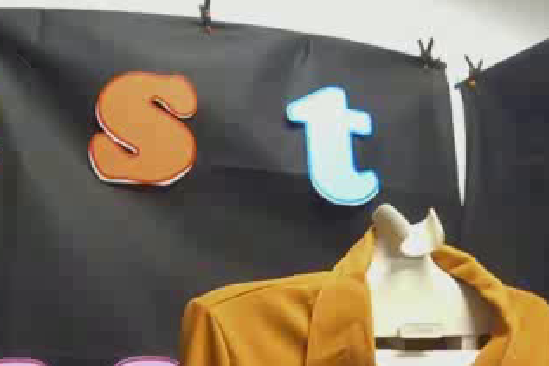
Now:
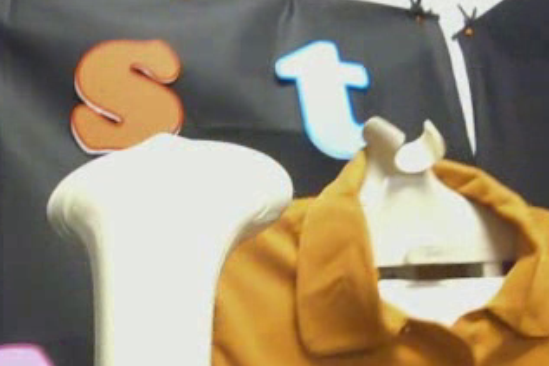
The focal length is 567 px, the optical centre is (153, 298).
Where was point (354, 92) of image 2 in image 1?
[357, 139]
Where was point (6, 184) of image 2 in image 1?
[22, 205]
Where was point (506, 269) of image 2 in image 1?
[481, 344]
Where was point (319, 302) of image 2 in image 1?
out of view
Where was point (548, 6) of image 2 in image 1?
out of view
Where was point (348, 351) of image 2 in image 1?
out of view
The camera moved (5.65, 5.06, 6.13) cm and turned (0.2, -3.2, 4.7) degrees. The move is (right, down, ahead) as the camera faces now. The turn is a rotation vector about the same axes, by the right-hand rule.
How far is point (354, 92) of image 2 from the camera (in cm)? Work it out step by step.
Same point in image 1: (357, 139)
Lens distortion: too large to triangulate
Depth ≈ 103.9 cm
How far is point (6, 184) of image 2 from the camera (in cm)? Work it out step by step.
Same point in image 1: (22, 205)
Lens distortion: too large to triangulate
Depth ≈ 91.0 cm
